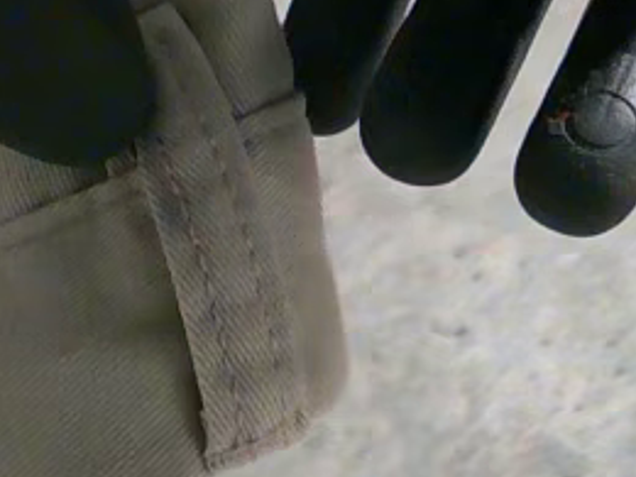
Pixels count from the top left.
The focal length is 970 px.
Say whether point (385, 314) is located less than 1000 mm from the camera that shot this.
Yep.
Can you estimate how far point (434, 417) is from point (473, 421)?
Around 27 mm.
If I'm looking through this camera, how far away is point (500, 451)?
677 mm.
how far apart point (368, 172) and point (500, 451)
I'd say 223 mm.
